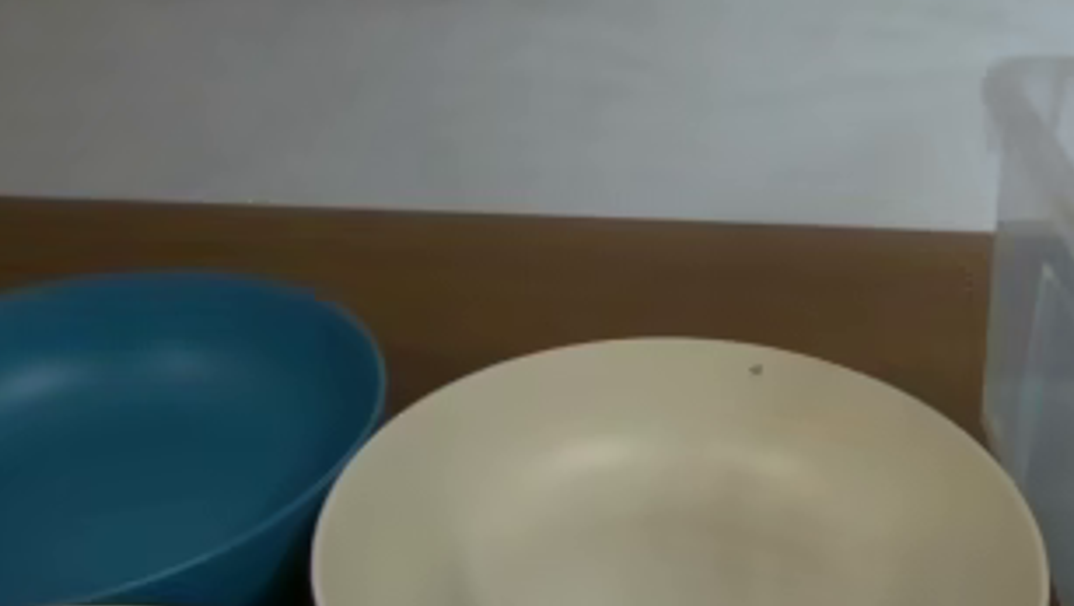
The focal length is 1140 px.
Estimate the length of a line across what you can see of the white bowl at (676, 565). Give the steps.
Physical span ≈ 18.4 cm
Edge pixels: (320, 602), (1047, 602)
Span in pixels = 1047 − 320 = 727 px
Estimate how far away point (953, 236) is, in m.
0.609
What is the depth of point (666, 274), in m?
0.568
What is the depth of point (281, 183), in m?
0.633
